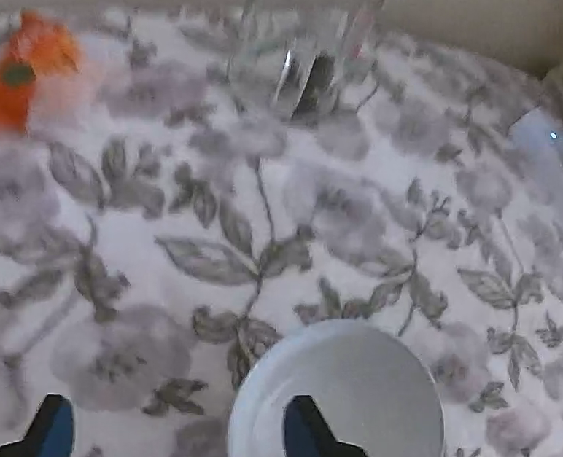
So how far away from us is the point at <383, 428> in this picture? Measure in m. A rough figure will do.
Roughly 0.22 m.
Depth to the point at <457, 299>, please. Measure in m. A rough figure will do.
Roughly 0.30 m.
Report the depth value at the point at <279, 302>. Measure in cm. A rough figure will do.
Roughly 26 cm.
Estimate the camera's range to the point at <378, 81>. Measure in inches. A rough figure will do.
Roughly 15 in.
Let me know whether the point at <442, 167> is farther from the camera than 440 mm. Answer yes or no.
No.
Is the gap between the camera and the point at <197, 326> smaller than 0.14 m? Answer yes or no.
No.
